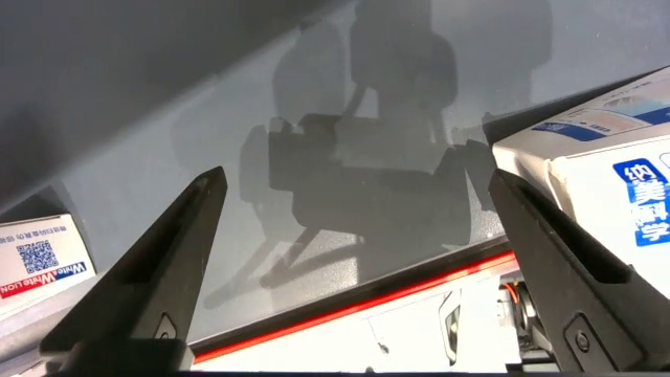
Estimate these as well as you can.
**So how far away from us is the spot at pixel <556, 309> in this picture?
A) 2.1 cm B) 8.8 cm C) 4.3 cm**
B)

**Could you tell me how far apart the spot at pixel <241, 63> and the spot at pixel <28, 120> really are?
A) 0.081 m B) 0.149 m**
B)

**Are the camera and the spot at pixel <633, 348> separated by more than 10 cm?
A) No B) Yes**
A)

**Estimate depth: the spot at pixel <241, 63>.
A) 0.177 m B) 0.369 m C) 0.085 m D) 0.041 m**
A)

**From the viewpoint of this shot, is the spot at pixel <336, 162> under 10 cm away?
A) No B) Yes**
A)

